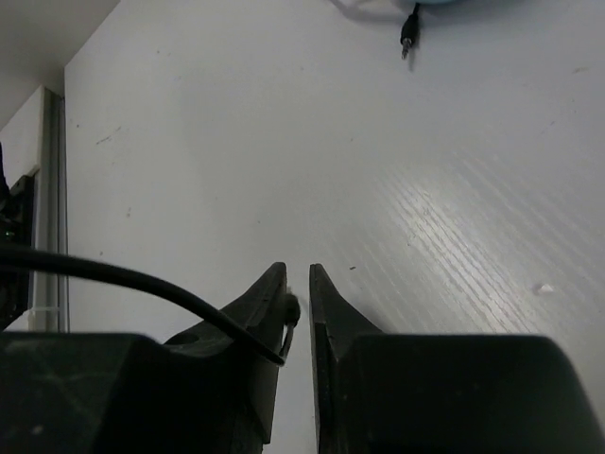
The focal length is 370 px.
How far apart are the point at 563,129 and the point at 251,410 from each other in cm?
15.3

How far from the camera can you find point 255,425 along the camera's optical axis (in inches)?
3.16

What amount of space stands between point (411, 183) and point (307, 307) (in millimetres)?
77

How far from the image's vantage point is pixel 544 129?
0.150m

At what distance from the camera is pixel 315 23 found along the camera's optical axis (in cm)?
25.8

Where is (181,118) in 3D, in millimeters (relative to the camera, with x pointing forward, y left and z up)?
(309, 109, 88)

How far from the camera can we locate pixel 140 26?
0.440 m

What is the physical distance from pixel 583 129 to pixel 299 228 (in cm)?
13.2

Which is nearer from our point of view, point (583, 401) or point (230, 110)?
point (583, 401)

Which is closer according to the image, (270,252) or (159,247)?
(270,252)

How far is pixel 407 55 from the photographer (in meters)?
0.202

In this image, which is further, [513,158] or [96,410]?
[513,158]

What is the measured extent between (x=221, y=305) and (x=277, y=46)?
188mm

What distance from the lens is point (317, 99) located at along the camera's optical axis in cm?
22.9

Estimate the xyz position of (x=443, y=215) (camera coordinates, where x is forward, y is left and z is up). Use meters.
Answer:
(0.160, -0.057, 0.004)

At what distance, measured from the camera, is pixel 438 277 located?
0.496 feet

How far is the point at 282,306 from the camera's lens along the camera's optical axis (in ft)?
0.444

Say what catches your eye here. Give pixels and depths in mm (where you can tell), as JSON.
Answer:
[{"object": "thin black cable", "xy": [143, 280]}, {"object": "plug", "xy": [406, 37], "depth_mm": 201}]
